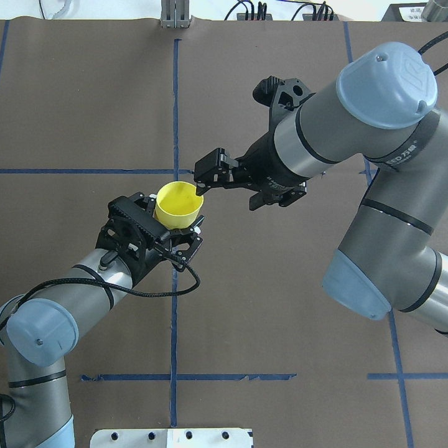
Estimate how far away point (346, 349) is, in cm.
77.4
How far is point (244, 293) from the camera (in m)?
0.809
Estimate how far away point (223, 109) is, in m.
0.954
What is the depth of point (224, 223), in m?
0.860
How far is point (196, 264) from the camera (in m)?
0.828
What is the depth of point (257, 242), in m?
0.844
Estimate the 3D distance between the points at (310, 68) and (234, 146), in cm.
27.1
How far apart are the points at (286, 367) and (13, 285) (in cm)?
52.0
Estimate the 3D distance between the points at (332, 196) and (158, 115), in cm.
40.5
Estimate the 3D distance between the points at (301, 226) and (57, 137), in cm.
53.9
